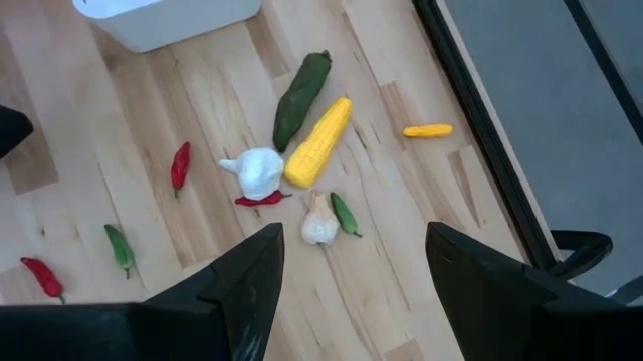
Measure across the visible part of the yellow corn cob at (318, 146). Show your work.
Actual size: about 12.1 cm
Endpoints: (293, 182), (351, 101)
Size in pixels = sqrt((351 - 293)^2 + (182 - 101)^2) = 100 px
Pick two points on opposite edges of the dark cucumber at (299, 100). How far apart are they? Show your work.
Actual size: about 3.3 cm
Endpoints: (286, 93), (311, 106)
Size in pixels = sqrt((311 - 286)^2 + (106 - 93)^2) = 28 px
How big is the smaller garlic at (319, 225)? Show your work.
Actual size: about 4.8 cm
Endpoints: (314, 243), (327, 203)
Size in pixels = sqrt((327 - 314)^2 + (243 - 203)^2) = 42 px
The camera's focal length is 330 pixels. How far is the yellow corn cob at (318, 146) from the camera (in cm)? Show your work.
Depth = focal length * actual size / size in pixels = 330 * 12.1 / 100 = 39.9 cm
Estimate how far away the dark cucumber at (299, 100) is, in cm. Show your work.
Depth = focal length * actual size / size in pixels = 330 * 3.3 / 28 = 38.9 cm
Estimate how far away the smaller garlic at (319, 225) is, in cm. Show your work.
Depth = focal length * actual size / size in pixels = 330 * 4.8 / 42 = 37.7 cm
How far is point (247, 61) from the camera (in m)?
0.410
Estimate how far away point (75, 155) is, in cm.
36.9
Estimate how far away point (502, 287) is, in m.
0.067
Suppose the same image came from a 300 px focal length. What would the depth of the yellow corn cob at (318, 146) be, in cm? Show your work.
Depth = focal length * actual size / size in pixels = 300 * 12.1 / 100 = 36.3 cm
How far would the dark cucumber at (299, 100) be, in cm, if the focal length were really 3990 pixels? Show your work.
Depth = focal length * actual size / size in pixels = 3990 * 3.3 / 28 = 470.2 cm
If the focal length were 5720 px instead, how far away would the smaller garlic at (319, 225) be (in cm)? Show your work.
Depth = focal length * actual size / size in pixels = 5720 * 4.8 / 42 = 653.7 cm
